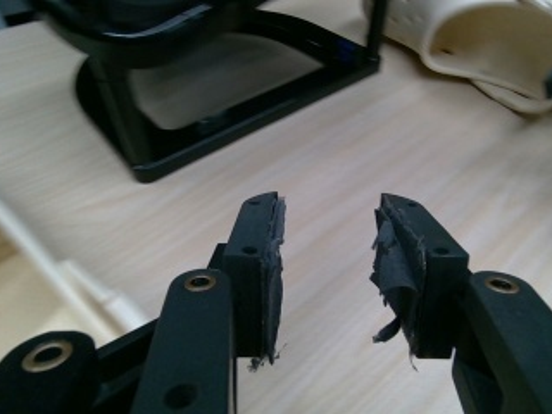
Figure out whether point <294, 195> or point <59, 76> is nearer the camera.
Answer: Point <294, 195>.
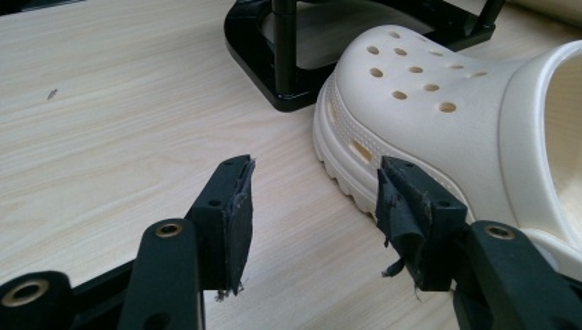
Figure out whether point <276, 286> or point <50, 198> is nearer the camera.
Answer: Point <276, 286>.
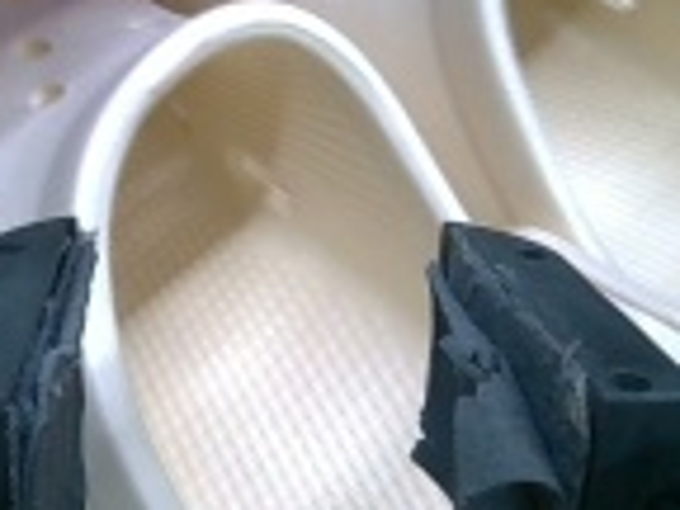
Figure out whether point <365, 191> or point <465, 413> is nearer the camera.
Answer: Point <465, 413>.
